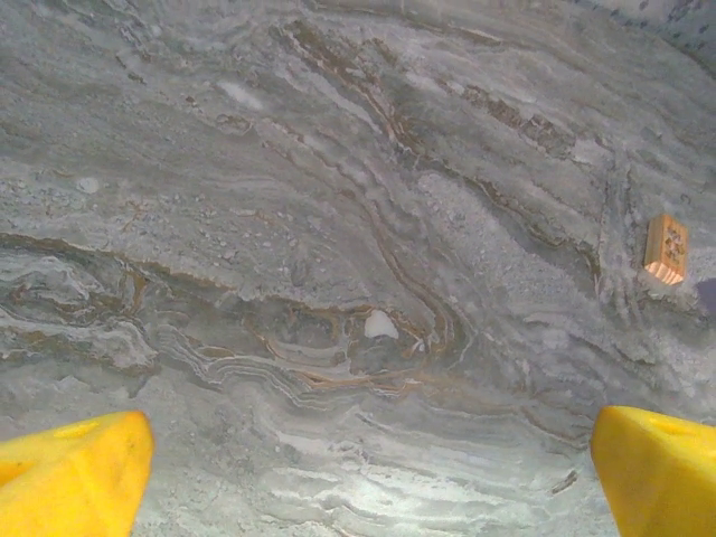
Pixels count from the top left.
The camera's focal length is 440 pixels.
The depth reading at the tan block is 14.7 in.
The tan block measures 1.3 in across.
